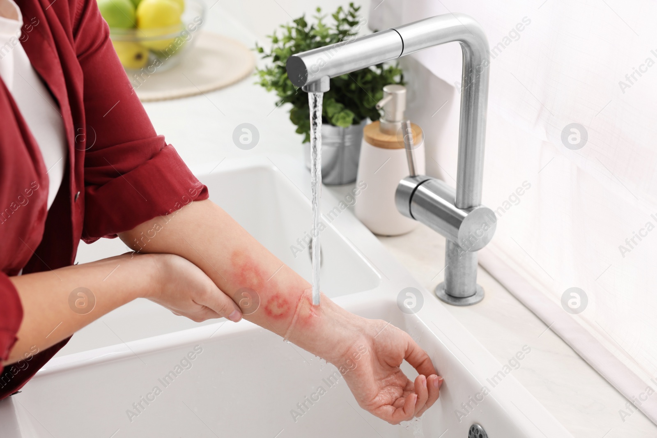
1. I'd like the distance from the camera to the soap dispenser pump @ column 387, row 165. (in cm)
Its depth is about 111.8 centimeters.
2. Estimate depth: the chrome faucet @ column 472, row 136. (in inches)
I'd estimate 37.3 inches.
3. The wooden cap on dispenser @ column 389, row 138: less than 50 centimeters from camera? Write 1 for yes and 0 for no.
0
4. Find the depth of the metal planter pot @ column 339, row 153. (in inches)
That's 47.7 inches.
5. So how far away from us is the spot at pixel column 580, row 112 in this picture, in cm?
I'd say 93.6 centimeters.
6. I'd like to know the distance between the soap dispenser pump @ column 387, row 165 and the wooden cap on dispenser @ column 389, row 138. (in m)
Straight line: 0.031 meters.
